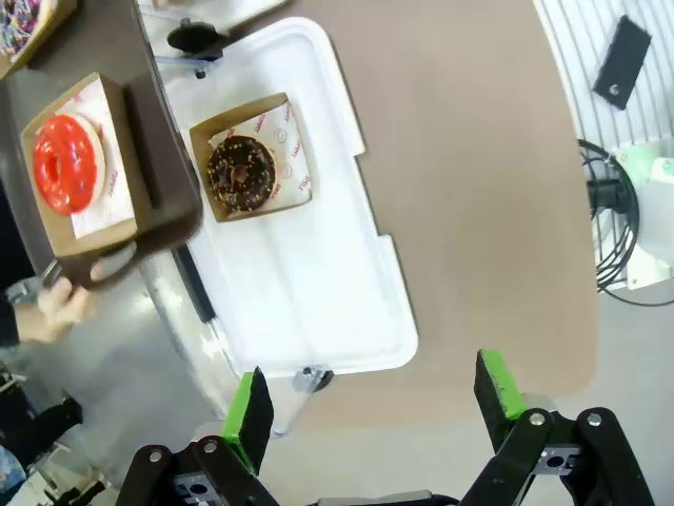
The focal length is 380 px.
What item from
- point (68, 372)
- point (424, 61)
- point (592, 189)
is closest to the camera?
point (424, 61)

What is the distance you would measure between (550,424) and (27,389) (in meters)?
4.67

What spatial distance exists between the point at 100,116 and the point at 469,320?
1.524 ft

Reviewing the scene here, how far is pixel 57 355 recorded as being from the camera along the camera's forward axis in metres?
2.44

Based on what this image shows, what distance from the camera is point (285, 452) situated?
1.72 metres

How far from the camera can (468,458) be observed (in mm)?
1338

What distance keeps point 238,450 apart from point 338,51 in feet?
1.38

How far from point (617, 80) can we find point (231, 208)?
0.60m

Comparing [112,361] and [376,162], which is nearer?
[376,162]

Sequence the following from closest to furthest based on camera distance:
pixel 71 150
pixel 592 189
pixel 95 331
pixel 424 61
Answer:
pixel 71 150, pixel 424 61, pixel 592 189, pixel 95 331

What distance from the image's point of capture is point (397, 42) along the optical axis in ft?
1.25

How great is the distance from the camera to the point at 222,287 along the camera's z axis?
0.55 m

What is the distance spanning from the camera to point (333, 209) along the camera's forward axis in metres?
0.45

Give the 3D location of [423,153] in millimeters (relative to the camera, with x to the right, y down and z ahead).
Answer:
(100, -120, 418)

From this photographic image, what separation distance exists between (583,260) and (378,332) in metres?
0.28

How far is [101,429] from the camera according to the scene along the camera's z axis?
2632 mm

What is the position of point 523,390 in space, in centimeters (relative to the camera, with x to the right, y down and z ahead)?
(27.6, 19.4, 49.1)

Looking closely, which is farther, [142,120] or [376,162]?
[376,162]

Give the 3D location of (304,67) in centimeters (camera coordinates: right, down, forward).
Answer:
(-3.6, -22.0, 40.4)

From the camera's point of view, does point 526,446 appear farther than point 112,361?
No

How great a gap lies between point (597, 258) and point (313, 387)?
477 millimetres

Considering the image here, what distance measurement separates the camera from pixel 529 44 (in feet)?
1.12

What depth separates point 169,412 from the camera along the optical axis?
214.6 cm
